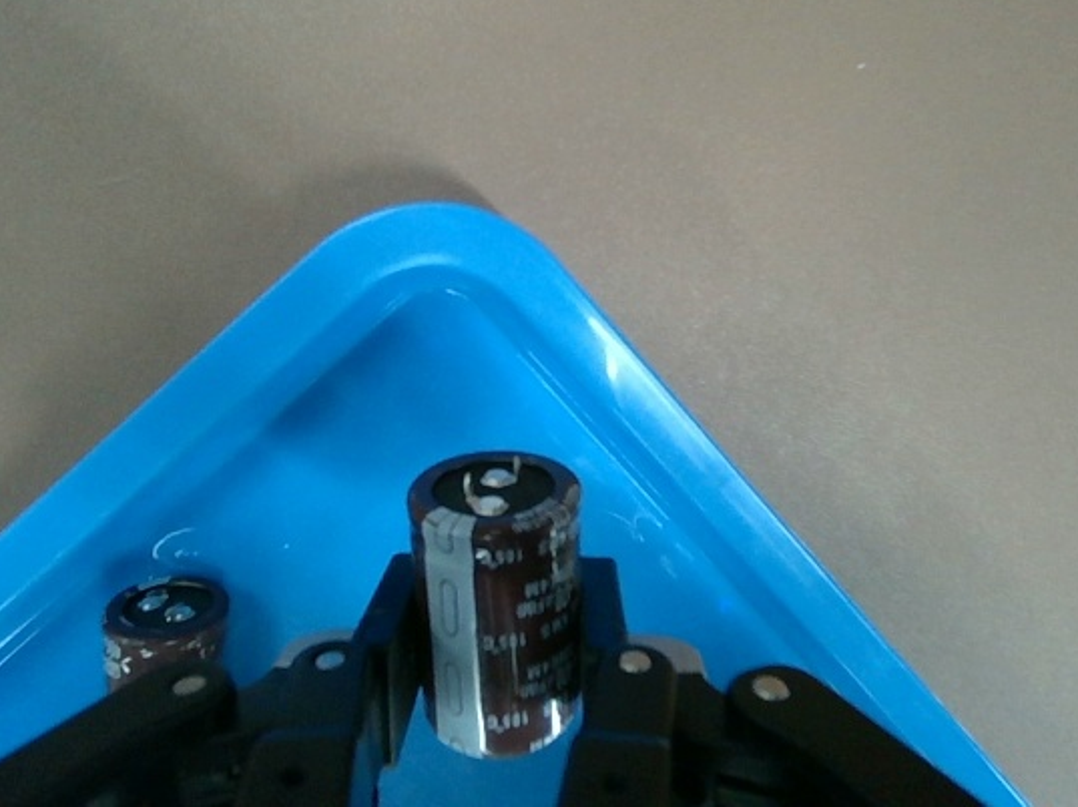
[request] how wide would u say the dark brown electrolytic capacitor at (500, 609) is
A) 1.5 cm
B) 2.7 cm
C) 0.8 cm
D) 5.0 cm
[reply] B) 2.7 cm
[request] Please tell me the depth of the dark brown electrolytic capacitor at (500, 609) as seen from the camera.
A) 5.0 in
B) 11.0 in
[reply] A) 5.0 in
